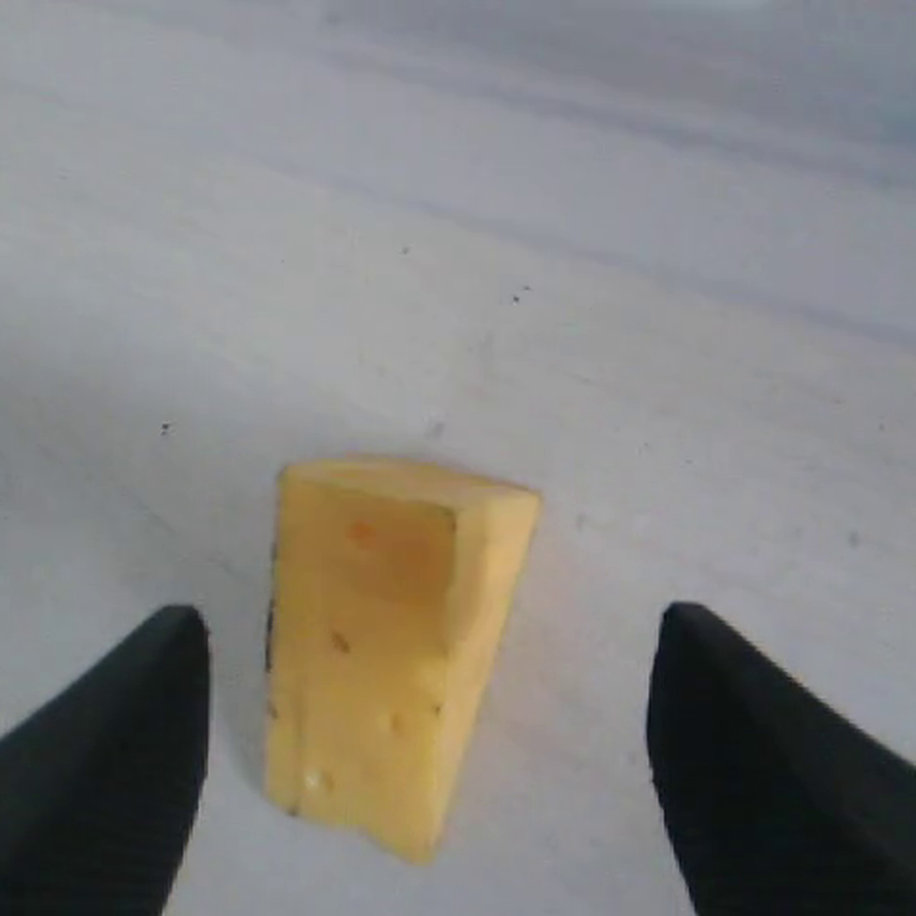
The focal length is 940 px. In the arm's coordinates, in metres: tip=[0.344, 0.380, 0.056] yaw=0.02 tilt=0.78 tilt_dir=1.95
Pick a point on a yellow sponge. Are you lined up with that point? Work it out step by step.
Yellow sponge: pixel (390, 649)
Going straight down, the gripper lands at: (527, 705)
Offset right in the image ~ -0.016 m
Offset up in the image ~ 0.006 m
Image right, in the arm's axes = (cos(yaw), sin(yaw)) = (cos(0.02), sin(0.02)) = (1.000, 0.020)
Image up, in the arm's axes = (-sin(yaw), cos(yaw)) = (-0.020, 1.000)
Move = offset right * image right + offset up * image up = -0.016 * (1.000, 0.020) + 0.006 * (-0.020, 1.000) = (-0.016, 0.006) m
Target = tip + move = (0.344, 0.380) + (-0.016, 0.006) = (0.328, 0.386) m
Distance to move = sqrt((-0.016)**2 + 0.006**2) = 0.017 m
Lined up (within 0.02 m)? 0.017 < 0.02, so yes
